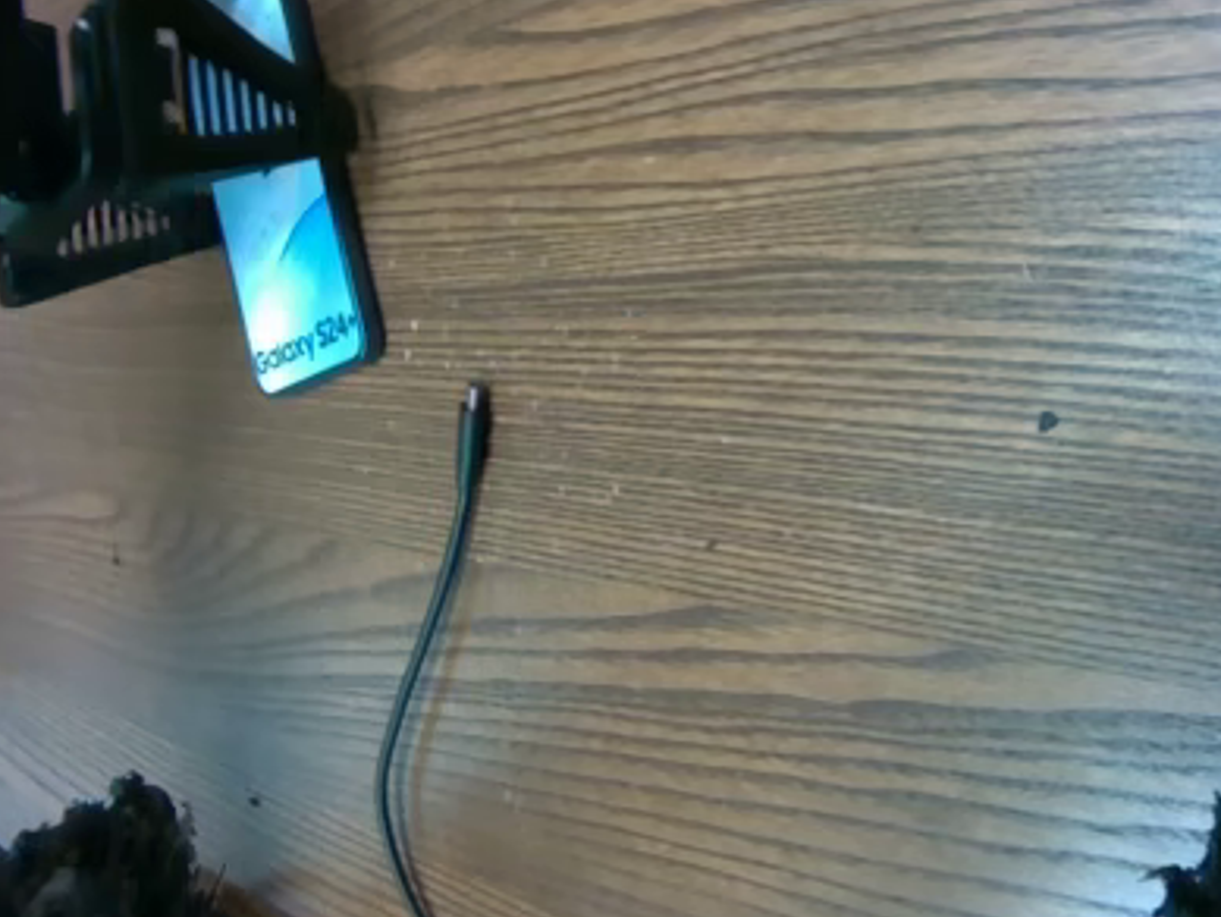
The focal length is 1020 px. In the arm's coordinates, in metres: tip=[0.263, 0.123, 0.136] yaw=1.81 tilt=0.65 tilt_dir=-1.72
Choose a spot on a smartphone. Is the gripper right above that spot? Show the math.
Smartphone: pixel (287, 205)
Going straight down, the gripper lands at: (1120, 525)
Error right in the image ≈ -0.286 m
Error up in the image ≈ 0.073 m
Image right, in the arm's axes = (cos(yaw), sin(yaw)) = (cos(1.81), sin(1.81)) = (-0.237, 0.972)
Image up, in the arm's axes = (-sin(yaw), cos(yaw)) = (-0.972, -0.237)
Move = error right × image right + error up × image up = -0.286 × (-0.237, 0.972) + 0.073 × (-0.972, -0.237) = (-0.003, -0.295) m
Target = tip + move = (0.263, 0.123) + (-0.003, -0.295) = (0.260, -0.172) m
Length of the move = √((-0.003)² + (-0.295)²) = 0.295 m
Lined up (within 0.02 m)? 0.295 ≥ 0.02, so no
